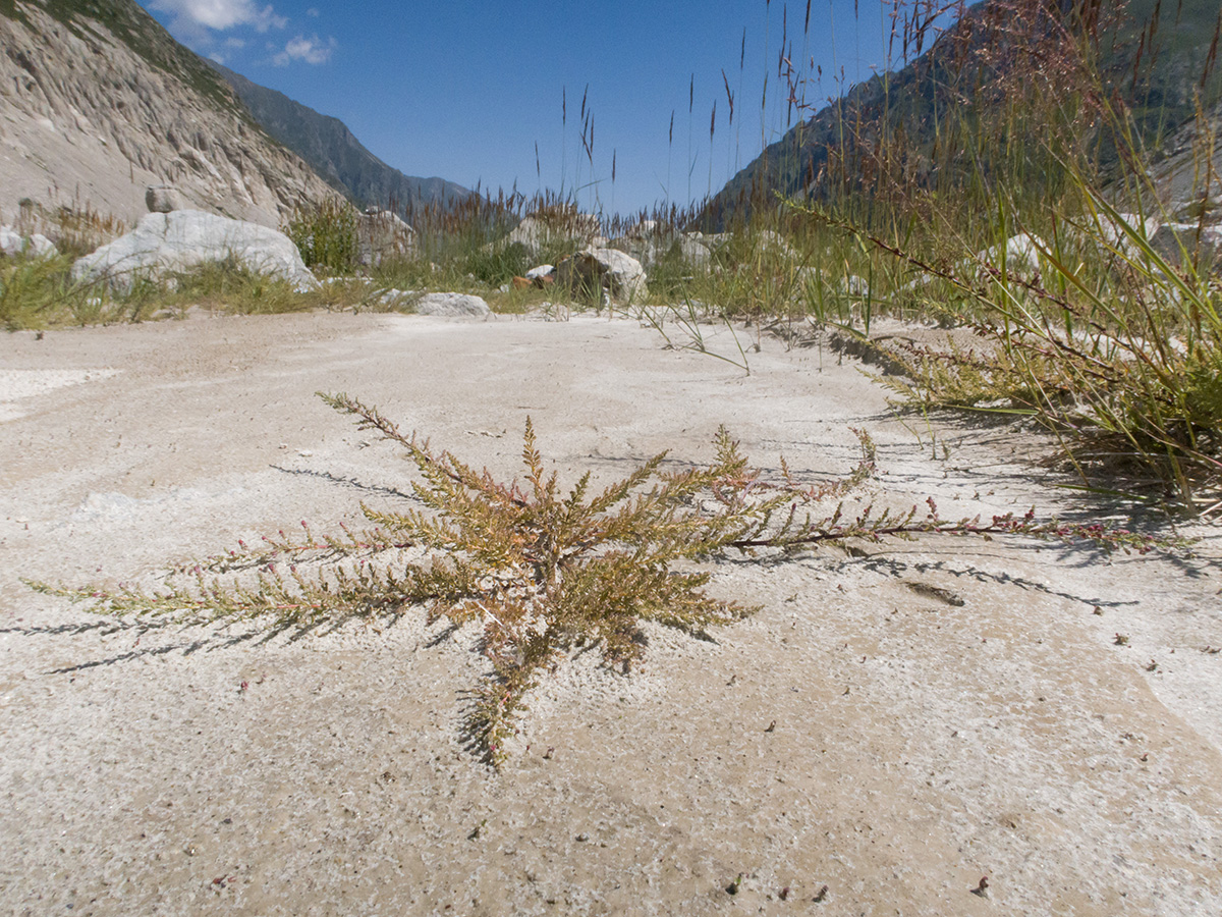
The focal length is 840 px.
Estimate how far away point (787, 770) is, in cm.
119.8
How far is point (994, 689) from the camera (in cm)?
126.9
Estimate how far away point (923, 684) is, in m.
1.276
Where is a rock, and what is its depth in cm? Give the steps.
Position in the image: (195, 250)
Edges: (72, 267), (294, 247)
Size in the image = √((294 − 72)² + (267 − 247)²) = 223 px
Real size ≈ 110.4 cm
Depth = focal length × real size / size in the image = 840 × 110.4 / 223 = 415.9 cm
